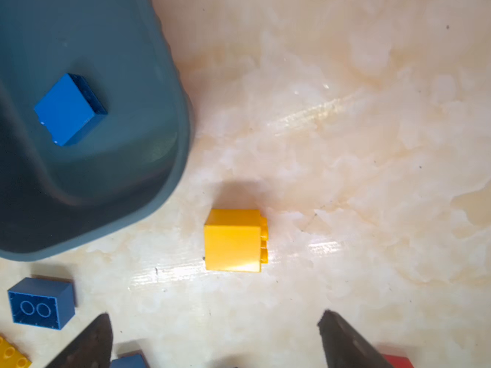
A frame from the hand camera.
> If you crop this photo a little at a time from the bottom edge, which of the blue brick at x=40, y=299 or the blue lego at x=70, y=111 gets cut off first?
the blue brick
> Would the blue lego at x=70, y=111 appear on the left or right if this photo were shown mirrored?
right
> Trimming one side off the image so that the blue lego at x=70, y=111 stays in, which side goes, the left or right?
right
